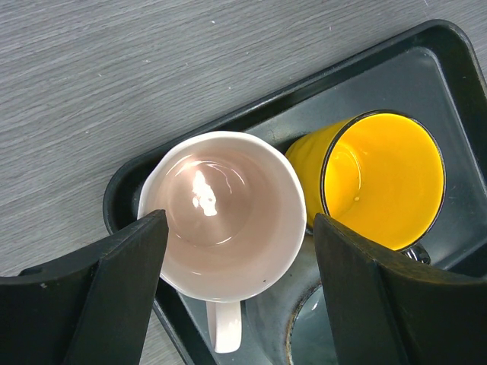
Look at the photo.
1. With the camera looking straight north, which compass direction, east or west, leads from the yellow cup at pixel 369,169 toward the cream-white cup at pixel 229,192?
West
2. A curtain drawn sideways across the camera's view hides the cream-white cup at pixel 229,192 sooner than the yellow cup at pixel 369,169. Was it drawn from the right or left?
Left
